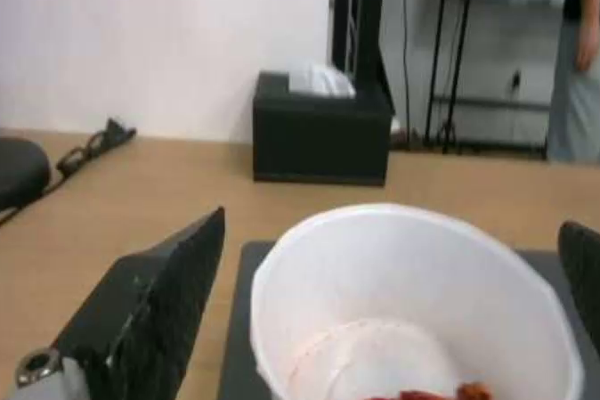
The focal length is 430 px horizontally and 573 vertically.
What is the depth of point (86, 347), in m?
0.077
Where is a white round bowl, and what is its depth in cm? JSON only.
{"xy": [444, 306], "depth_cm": 40.4}
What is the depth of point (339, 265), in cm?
39.6
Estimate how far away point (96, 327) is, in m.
0.081
